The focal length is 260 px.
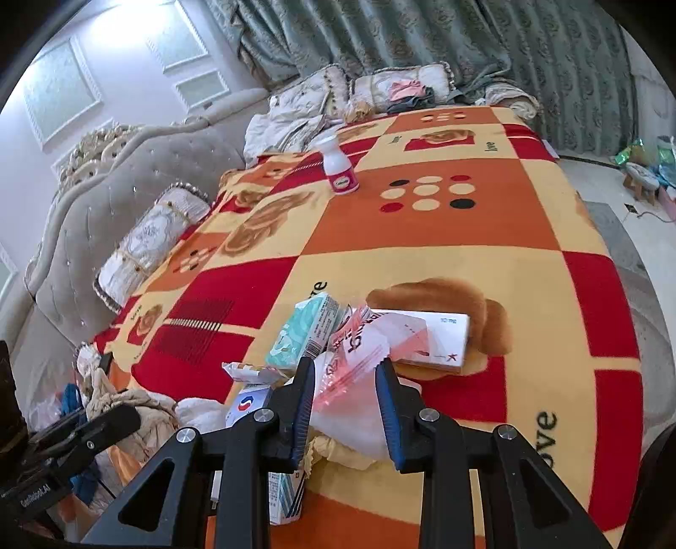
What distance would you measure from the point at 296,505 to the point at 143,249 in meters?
1.039

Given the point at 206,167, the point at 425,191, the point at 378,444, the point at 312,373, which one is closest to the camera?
the point at 312,373

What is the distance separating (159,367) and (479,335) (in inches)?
16.75

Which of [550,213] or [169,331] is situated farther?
[169,331]

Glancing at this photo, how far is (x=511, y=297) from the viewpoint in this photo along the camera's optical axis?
198 millimetres

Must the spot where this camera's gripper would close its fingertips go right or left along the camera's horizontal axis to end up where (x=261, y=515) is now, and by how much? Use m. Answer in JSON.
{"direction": "left", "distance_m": 0.019}

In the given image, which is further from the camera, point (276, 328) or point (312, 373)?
point (276, 328)

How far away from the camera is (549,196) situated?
0.252 metres

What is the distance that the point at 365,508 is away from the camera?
0.453 ft

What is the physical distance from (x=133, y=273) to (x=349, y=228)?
0.891m

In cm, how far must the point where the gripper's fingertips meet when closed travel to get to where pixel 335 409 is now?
3.1

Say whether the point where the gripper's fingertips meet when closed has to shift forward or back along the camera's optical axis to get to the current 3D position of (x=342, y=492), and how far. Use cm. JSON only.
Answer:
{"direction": "forward", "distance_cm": 2.2}

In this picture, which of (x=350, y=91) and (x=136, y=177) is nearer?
(x=136, y=177)

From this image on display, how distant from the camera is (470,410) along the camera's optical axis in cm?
15.7

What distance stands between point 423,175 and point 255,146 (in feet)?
4.476

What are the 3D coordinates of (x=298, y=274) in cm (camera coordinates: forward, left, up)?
(33.3, 5.3, 3.4)

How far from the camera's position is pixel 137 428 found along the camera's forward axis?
0.341ft

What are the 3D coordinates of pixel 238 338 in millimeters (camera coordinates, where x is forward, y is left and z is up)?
(297, 123, -46)

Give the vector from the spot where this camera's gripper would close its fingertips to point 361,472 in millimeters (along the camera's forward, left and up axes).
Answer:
(28, -14, -87)

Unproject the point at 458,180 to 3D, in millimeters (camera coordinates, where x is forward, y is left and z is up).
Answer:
(343, -182, 184)

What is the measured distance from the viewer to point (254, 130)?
4.655ft

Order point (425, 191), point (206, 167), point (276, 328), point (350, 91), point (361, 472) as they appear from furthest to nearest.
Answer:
1. point (350, 91)
2. point (206, 167)
3. point (425, 191)
4. point (276, 328)
5. point (361, 472)

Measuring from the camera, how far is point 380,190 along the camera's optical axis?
39.7 cm

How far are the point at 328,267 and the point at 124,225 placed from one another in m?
1.116

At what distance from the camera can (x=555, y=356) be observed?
0.149 metres

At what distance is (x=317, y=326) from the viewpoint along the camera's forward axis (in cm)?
21.9

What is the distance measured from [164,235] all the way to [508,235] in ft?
3.586
